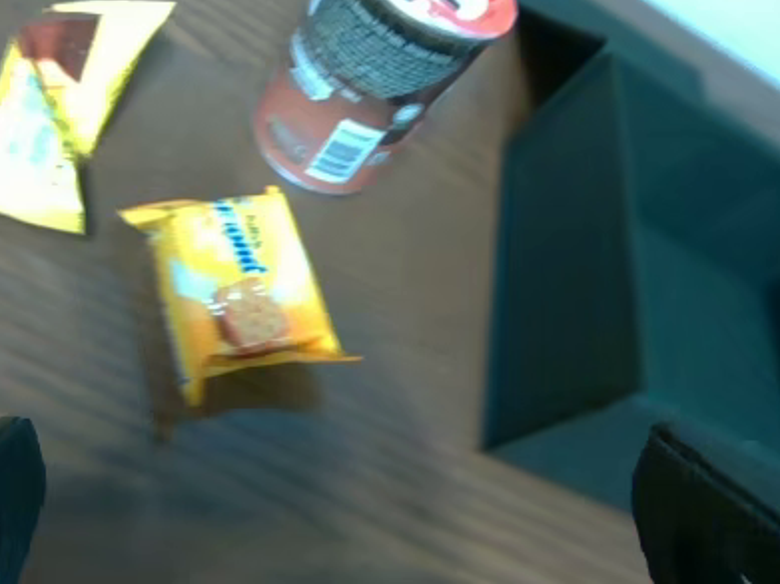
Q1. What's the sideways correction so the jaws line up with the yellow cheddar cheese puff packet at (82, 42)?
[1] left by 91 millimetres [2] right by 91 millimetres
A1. 1

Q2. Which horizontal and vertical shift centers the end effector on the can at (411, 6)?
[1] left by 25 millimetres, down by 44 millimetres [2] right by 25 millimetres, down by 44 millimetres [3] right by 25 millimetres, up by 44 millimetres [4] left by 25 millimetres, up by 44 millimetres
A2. 3

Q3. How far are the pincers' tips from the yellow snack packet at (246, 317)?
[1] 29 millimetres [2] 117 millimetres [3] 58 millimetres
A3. 2

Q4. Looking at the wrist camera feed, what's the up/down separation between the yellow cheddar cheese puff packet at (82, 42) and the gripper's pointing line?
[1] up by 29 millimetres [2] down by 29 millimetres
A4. 1

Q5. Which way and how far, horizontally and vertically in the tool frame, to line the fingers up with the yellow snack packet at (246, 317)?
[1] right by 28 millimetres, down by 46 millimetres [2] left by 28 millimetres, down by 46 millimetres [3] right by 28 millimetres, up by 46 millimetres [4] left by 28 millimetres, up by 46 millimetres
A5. 2

